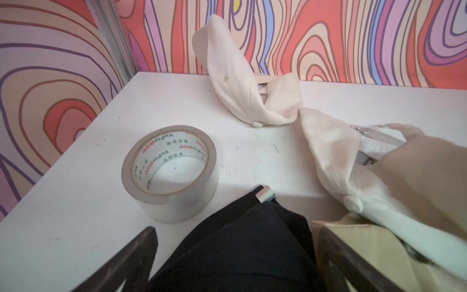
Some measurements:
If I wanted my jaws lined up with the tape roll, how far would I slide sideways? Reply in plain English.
The side-to-side move that centers the gripper on the tape roll is 85 millimeters left.
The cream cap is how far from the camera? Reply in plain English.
The z-distance from the camera to the cream cap is 204 millimeters.
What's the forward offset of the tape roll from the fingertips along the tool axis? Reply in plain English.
For the fingertips to be even with the tape roll, the arm must advance 113 millimeters.
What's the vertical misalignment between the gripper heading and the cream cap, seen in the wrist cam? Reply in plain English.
The gripper's vertical error to the cream cap, expressed in its own frame, is 66 millimeters up.
